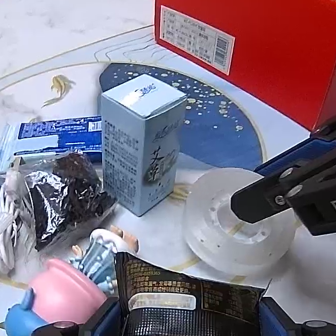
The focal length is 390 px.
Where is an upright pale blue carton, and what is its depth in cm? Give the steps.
Pixel: (142, 151)
Edge pixels: (101, 139), (179, 151)
Span in pixels = sqrt((179 - 101)^2 + (151 - 139)^2) = 79 px
Real span ≈ 4.1 cm
Depth = focal length * real span / span in pixels = 390 * 4.1 / 79 = 20.2 cm
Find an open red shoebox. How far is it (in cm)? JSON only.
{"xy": [297, 40], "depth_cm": 25.9}
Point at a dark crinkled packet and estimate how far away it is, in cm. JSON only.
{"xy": [67, 200], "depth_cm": 19.0}
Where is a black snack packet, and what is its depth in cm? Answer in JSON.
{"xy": [189, 324], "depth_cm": 13.1}
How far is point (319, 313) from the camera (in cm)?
18.9
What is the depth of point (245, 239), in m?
0.19
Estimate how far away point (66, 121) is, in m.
0.26
